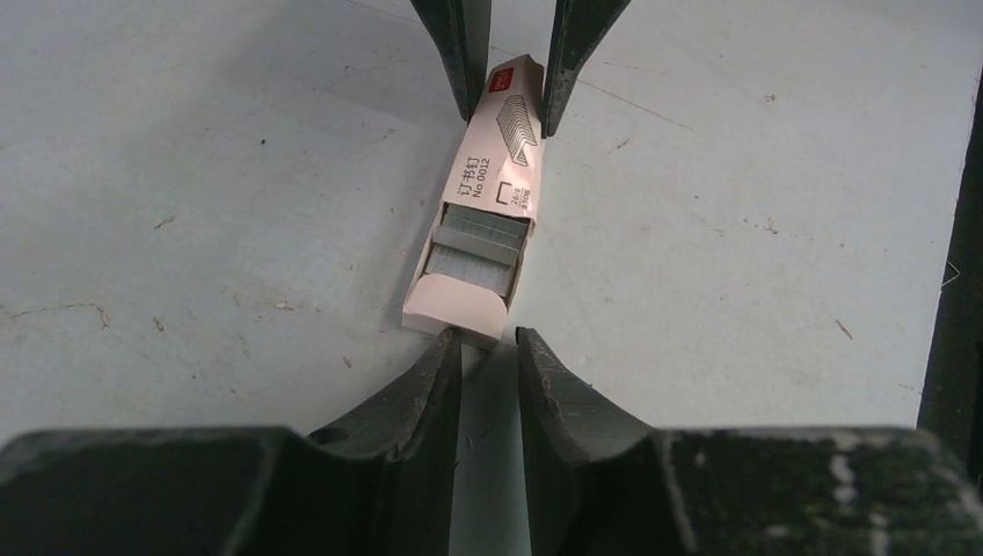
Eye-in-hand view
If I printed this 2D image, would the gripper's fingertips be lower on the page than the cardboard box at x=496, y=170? yes
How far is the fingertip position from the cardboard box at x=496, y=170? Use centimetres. 5.1 centimetres
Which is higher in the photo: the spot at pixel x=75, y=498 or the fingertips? the fingertips
